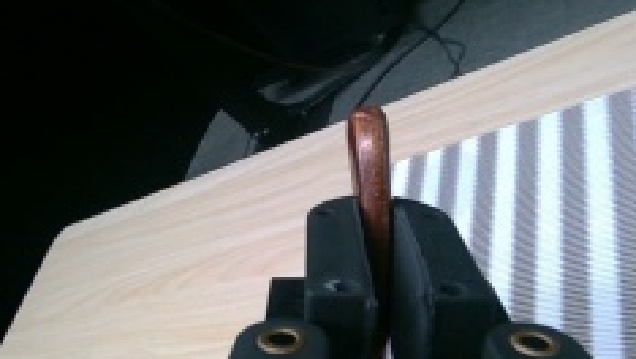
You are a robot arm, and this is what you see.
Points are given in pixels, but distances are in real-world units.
A straight line from point (618,191) to point (297,36) would be 1398 millimetres long.
Depth-wise, of point (607,74) and point (297,36), the nearer is point (607,74).
A straight line from point (501,112) to point (134,186) would be 1337 millimetres long.
